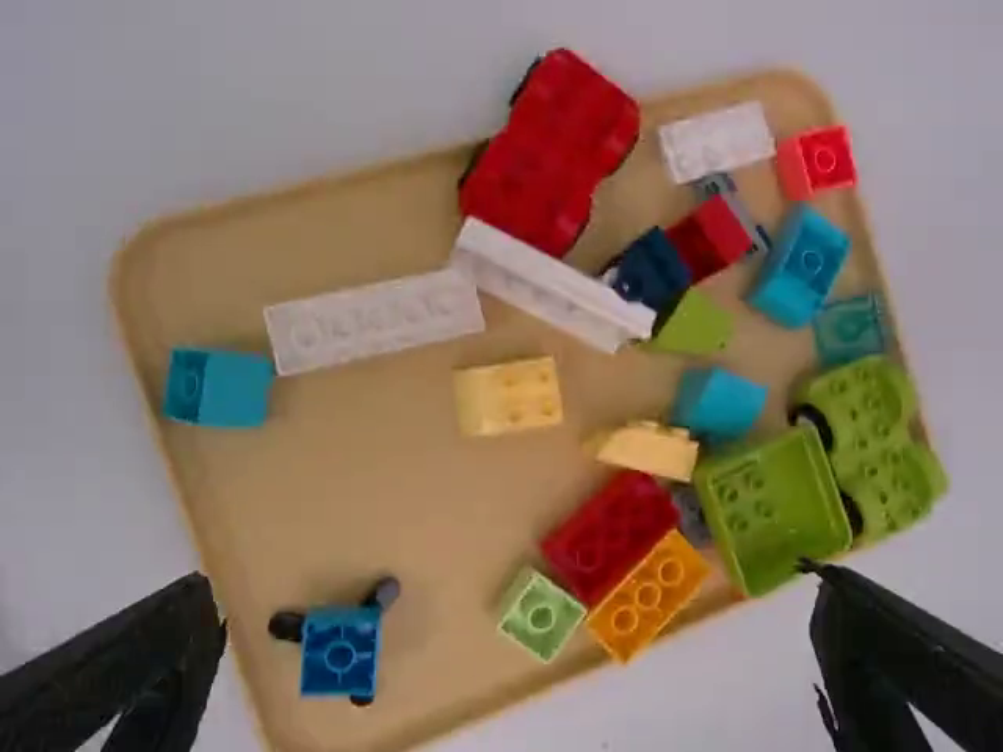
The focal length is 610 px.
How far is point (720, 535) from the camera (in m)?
0.29
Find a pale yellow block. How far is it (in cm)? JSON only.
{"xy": [511, 397], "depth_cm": 28.7}
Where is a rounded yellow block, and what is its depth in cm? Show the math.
Position in the image: (644, 450)
Opposite edges: (601, 436), (696, 459)
Apparent size = √((696 − 601)² + (459 − 436)²) = 98 px
True size ≈ 4.7 cm
Depth = focal length × true size ÷ apparent size = 610 × 4.7 ÷ 98 = 29.3 cm
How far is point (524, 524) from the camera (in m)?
0.31
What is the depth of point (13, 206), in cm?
26.8
